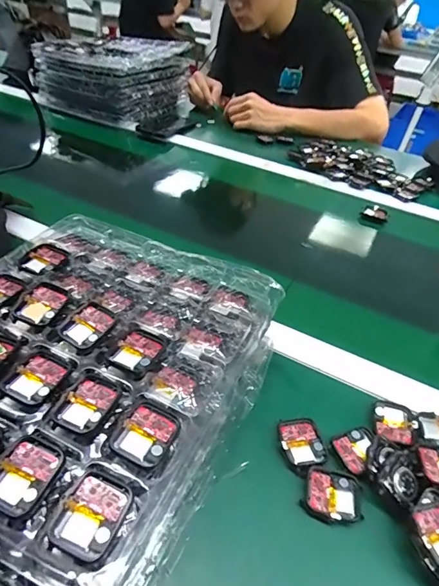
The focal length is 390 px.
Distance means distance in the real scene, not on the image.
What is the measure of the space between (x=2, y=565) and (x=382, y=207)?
0.718 meters

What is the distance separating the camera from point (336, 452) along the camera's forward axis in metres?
0.341

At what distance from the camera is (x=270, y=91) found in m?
1.221

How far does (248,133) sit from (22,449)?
3.021 ft

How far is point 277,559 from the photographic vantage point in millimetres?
291

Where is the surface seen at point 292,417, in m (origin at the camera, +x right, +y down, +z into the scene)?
(0.067, 0.115, 0.363)

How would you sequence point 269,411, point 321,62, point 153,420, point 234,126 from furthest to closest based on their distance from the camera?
point 321,62
point 234,126
point 269,411
point 153,420

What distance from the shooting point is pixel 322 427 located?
358 mm

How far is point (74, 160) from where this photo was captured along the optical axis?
96.1cm

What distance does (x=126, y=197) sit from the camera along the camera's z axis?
1075mm

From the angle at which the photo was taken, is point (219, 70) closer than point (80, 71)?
No

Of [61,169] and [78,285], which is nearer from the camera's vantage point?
[78,285]

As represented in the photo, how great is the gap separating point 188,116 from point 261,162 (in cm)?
33.2

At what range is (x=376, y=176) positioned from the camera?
0.795m

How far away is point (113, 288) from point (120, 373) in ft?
0.353

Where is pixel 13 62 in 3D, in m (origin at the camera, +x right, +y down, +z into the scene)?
(-0.498, -0.555, 0.947)

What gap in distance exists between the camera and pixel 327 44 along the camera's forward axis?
104.7 cm

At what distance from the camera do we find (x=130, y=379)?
295 millimetres

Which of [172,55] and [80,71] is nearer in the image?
[80,71]

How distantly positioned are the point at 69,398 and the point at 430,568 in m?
0.277

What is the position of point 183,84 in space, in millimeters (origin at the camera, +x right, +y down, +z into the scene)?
(-95, -544, 1023)

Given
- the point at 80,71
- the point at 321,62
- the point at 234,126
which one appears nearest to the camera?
the point at 80,71

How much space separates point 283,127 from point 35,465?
928mm
